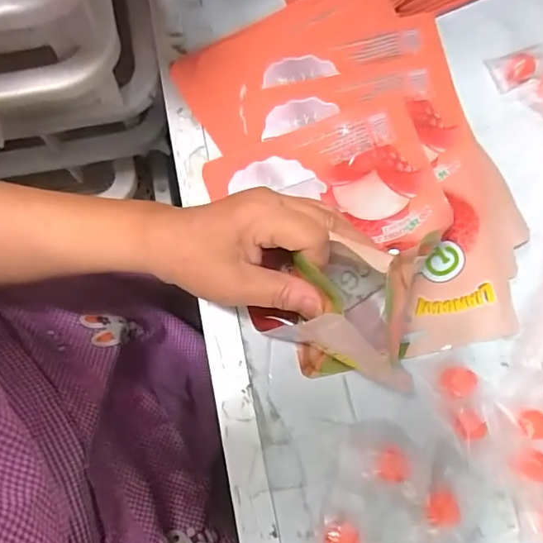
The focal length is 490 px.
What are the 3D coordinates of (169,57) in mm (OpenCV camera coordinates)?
(-79, -167, 407)

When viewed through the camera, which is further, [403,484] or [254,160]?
[254,160]

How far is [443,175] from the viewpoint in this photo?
0.350 m

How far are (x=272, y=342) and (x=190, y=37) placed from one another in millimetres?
259

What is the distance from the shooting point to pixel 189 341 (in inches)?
19.75

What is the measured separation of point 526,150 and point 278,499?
0.315 meters

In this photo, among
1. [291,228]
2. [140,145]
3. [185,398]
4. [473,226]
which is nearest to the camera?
[291,228]

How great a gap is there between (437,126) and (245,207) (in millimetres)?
177

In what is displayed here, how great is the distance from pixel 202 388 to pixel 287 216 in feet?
0.887

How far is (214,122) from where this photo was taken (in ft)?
1.250

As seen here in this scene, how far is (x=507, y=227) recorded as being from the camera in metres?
0.339

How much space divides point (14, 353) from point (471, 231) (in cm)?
32.9

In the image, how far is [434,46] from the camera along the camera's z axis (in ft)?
1.243

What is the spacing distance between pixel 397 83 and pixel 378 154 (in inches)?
2.30

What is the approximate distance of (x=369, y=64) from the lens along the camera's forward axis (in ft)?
1.249

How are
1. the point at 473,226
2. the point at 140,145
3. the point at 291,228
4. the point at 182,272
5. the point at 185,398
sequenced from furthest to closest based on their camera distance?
1. the point at 140,145
2. the point at 185,398
3. the point at 473,226
4. the point at 182,272
5. the point at 291,228

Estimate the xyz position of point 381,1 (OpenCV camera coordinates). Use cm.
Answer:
(8.5, -20.5, 39.2)

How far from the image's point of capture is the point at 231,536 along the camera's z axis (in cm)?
36.8

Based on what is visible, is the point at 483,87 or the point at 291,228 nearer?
the point at 291,228

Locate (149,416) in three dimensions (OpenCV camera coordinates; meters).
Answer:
(-0.104, 0.125, 0.410)

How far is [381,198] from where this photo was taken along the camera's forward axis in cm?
34.7

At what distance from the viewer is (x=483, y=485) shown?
291 millimetres

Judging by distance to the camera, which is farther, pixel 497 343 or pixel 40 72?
pixel 40 72
